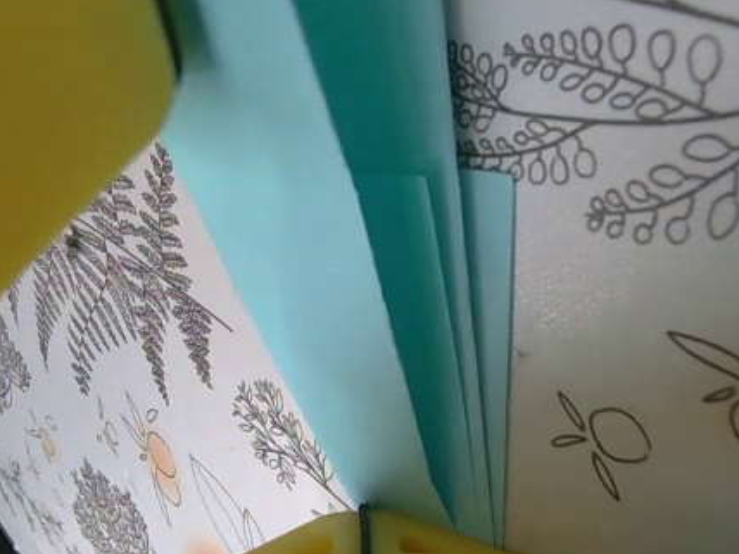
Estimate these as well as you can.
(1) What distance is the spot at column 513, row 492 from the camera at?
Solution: 7.4 cm
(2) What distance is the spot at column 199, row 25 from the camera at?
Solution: 6.2 cm
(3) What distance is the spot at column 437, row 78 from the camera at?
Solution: 6.3 cm
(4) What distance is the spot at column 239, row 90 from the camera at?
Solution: 6.6 cm
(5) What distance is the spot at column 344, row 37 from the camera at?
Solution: 6.1 cm
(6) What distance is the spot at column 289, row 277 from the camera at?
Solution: 7.9 cm
